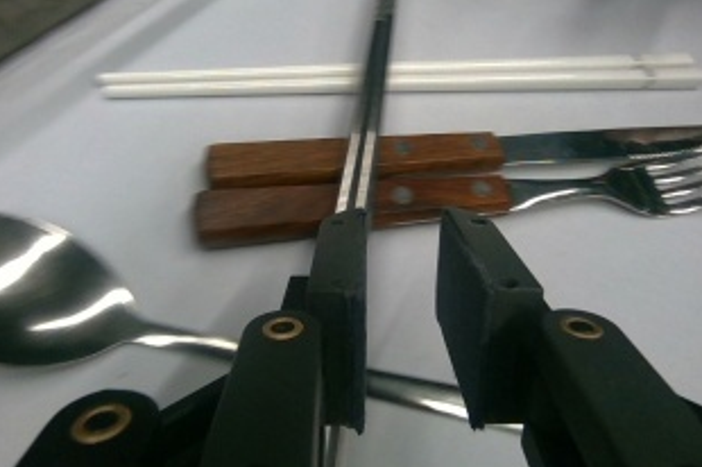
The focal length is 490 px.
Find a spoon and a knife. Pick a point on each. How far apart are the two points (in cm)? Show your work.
Spoon: at (5, 291), depth ≈ 11.4 cm
Knife: at (275, 162), depth ≈ 15.0 cm
Difference across the image ≈ 6.7 cm
Depth difference = 15.0 − 11.4 = 3.6 cm
Distance = √(difference across the image² + depth difference²) = √(6.7² + 3.6²) = 7.6 cm
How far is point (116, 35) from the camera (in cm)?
18.2
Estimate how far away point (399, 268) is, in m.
0.151
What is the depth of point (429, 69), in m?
0.196
